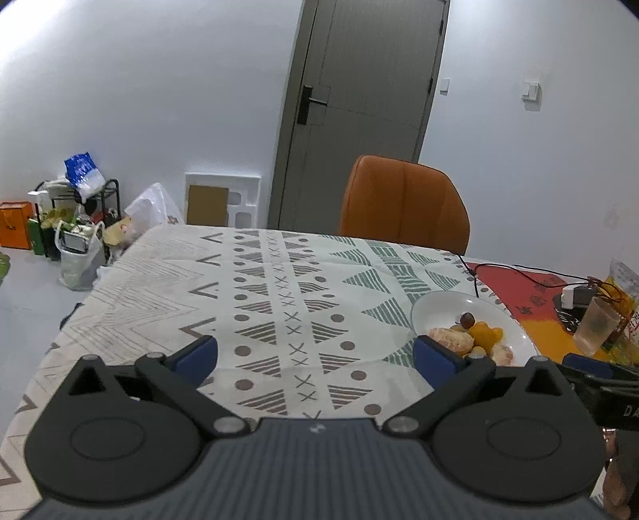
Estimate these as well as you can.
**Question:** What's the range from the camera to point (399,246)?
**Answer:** 0.63 m

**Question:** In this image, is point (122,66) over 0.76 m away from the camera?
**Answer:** Yes

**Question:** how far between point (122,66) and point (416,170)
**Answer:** 1.71 m

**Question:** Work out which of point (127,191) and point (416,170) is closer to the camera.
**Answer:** Point (416,170)

